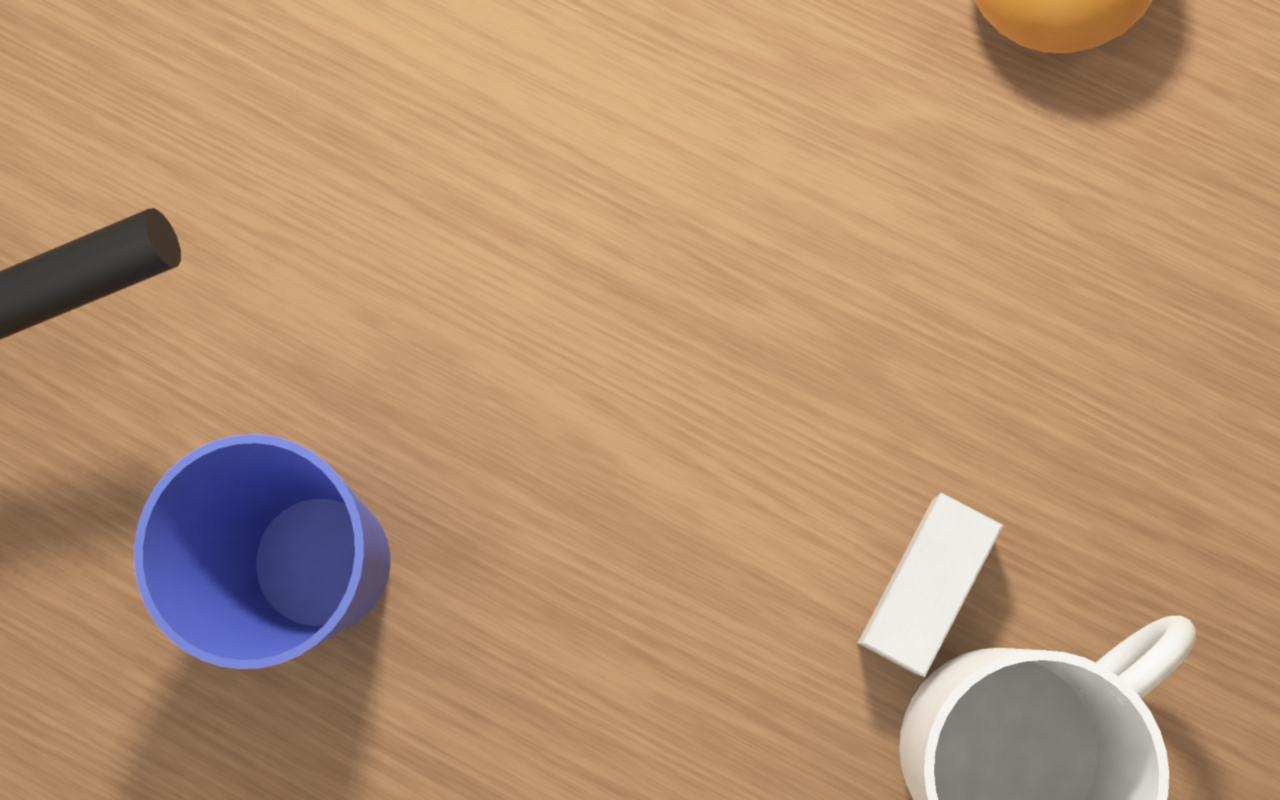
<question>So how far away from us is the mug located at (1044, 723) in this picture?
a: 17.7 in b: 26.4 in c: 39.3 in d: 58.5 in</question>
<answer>b</answer>
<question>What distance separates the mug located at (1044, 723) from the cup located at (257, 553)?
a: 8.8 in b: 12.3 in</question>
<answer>b</answer>
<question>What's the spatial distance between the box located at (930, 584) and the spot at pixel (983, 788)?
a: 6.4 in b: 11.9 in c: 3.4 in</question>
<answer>c</answer>
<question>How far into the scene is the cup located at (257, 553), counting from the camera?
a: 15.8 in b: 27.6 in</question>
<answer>b</answer>
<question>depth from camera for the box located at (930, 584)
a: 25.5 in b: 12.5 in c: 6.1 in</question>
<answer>a</answer>
